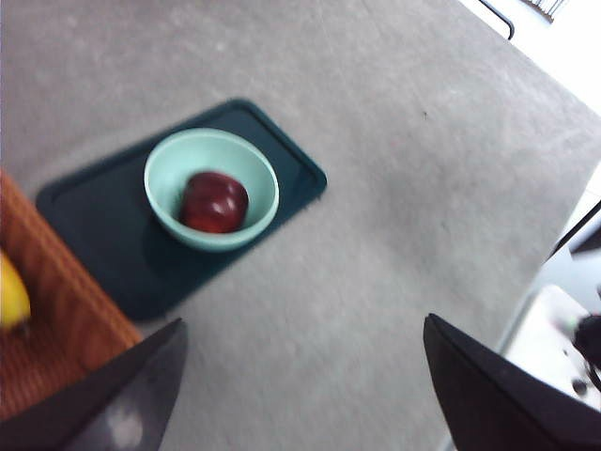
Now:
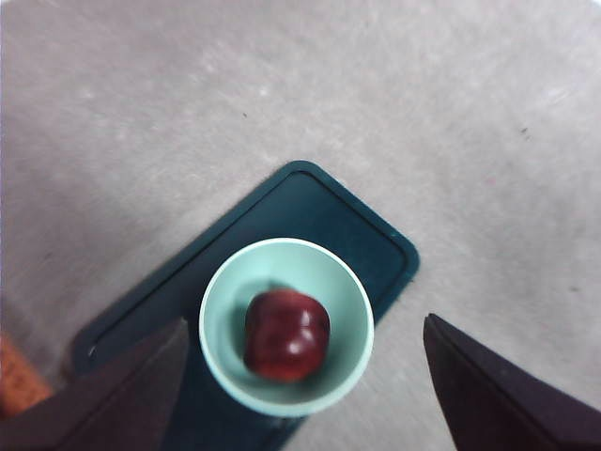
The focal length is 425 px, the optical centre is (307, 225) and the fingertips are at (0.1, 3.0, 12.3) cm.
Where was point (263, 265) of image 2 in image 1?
[202, 156]
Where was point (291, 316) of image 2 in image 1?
[219, 186]
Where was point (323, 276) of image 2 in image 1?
[248, 170]
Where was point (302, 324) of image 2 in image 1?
[227, 192]
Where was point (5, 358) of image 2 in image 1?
out of view
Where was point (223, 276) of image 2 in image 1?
[167, 154]
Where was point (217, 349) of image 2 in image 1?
[158, 199]
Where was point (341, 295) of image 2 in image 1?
[260, 185]
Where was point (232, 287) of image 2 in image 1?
[175, 168]
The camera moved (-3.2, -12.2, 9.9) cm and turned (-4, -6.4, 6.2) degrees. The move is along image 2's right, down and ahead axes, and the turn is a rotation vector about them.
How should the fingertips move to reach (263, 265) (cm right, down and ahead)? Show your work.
Match in image 1: (202, 156)
Lens distortion: small
Corrected for the turn = (202, 156) rotated by (4, 6.4, -6.2) degrees = (242, 136)
Disparity in y = 136 - 265 = -129 px
Pixels from centre = 136 - 225 = -89 px
Depth = (focal length * move down - pixels from centre * move ahead) / disparity = (425 * (-12.2) - (-89) * 9.9) / (-129) = (-5185 - (-881.1)) / (-129) = -4303.9 / (-129) = 33.4 cm
Right of the camera = (x - centre x) * depth / focal length = (263 - 307) * 33.4 / 425 = -3.5 cm
Down from the camera = (y - centre y) * depth / focal length = (265 - 225) * 33.4 / 425 = 3.1 cm
Offset = (right, down, depth) - fingertips = (-3.5, 3.1, 33.4) - (0.1, 3.0, 12.3) = (-3.6, 0.1, 21.1) cm
Between the fingers? no
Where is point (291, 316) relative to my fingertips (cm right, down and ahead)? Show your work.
Match in image 1: (219, 186)
Lens distortion: small
Corrected for the turn = (219, 186) rotated by (4, 6.4, -6.2) degrees = (262, 164)
Disparity in y = 164 - 316 = -152 px
Pixels from centre = 164 - 225 = -61 px
Depth = (focal length * move down - pixels from centre * move ahead) / disparity = (425 * (-12.2) - (-61) * 9.9) / (-152) = (-5185 - (-603.9)) / (-152) = -4581.1 / (-152) = 30.1 cm
Right of the camera = (x - centre x) * depth / focal length = (291 - 307) * 30.1 / 425 = -1.1 cm
Down from the camera = (y - centre y) * depth / focal length = (316 - 225) * 30.1 / 425 = 6.4 cm
Offset = (right, down, depth) - fingertips = (-1.1, 6.4, 30.1) - (0.1, 3.0, 12.3) = (-1.2, 3.4, 17.8) cm
Between the fingers? no
